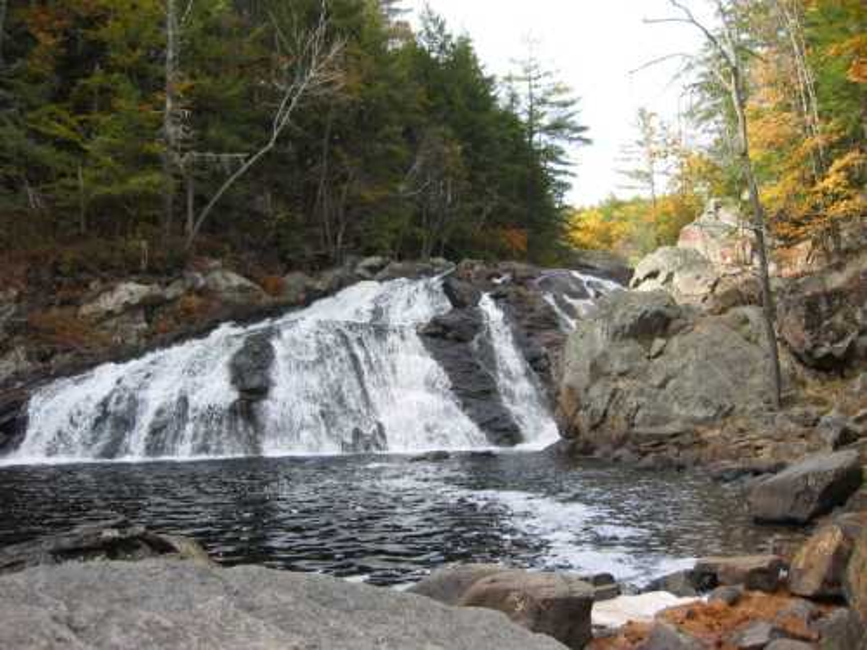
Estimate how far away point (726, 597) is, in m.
7.227
